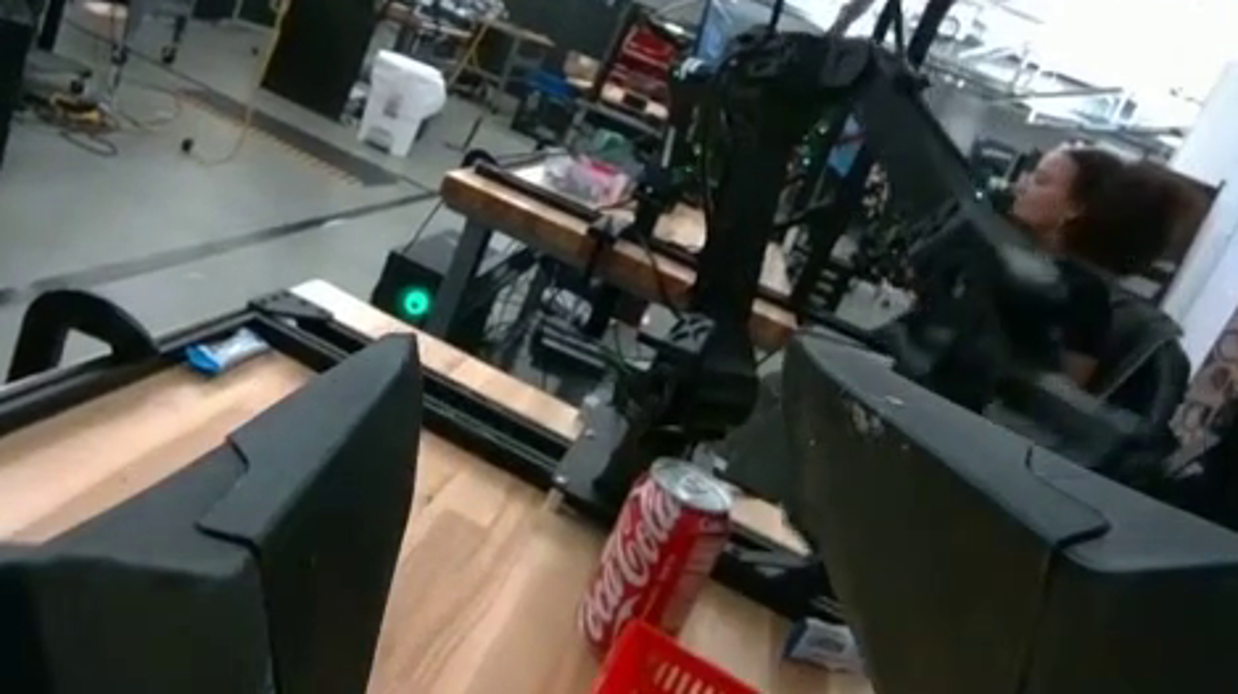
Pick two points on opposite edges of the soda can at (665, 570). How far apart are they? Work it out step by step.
Real size ≈ 6.3 cm
Edge pixels: (607, 541), (702, 589)
Size in the image = √((702 - 607)² + (589 - 541)²) = 106 px
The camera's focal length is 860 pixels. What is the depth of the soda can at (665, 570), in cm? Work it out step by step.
Depth = focal length · real size / size in the image = 860 · 6.3 / 106 = 51.1 cm
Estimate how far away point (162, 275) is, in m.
2.851
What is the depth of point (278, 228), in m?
3.736
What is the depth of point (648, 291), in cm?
173.2
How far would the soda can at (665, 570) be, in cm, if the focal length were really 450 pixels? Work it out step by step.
Depth = focal length · real size / size in the image = 450 · 6.3 / 106 = 26.7 cm
